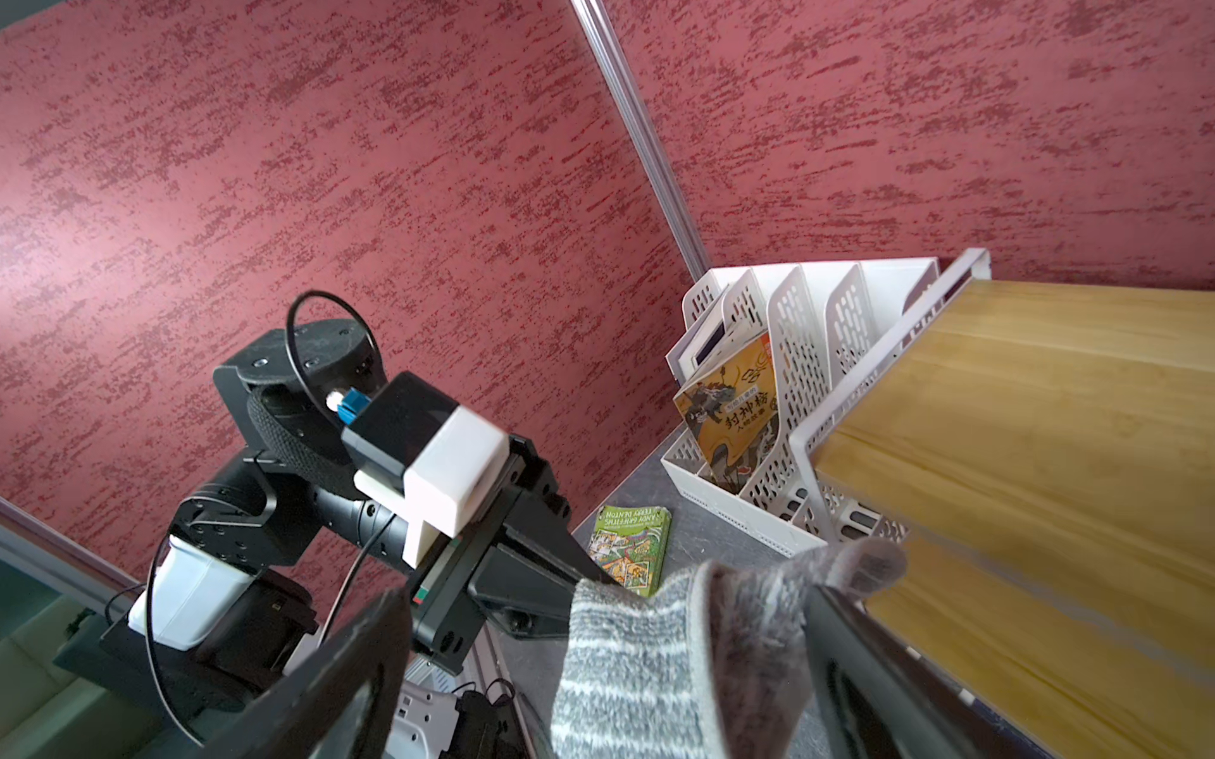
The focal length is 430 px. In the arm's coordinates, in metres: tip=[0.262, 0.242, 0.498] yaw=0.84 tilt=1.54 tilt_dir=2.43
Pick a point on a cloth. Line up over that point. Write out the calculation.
Cloth: at (685, 675)
Going straight down, the gripper lands at: (707, 741)
Offset right in the picture ~ -0.003 m
Offset up in the picture ~ 0.017 m
Picture right, in the arm's axes = (cos(yaw), sin(yaw)) = (cos(0.84), sin(0.84)) = (0.667, 0.745)
Picture up, in the arm's axes = (-sin(yaw), cos(yaw)) = (-0.745, 0.667)
Move = offset right * picture right + offset up * picture up = -0.003 * (0.667, 0.745) + 0.017 * (-0.745, 0.667) = (-0.015, 0.009) m
New position = tip + move = (0.262, 0.242) + (-0.015, 0.009) = (0.247, 0.251) m
Distance to move = sqrt((-0.015)**2 + 0.009**2) = 0.017 m
Lined up before moving (within 0.02 m)? 0.017 < 0.02, so yes
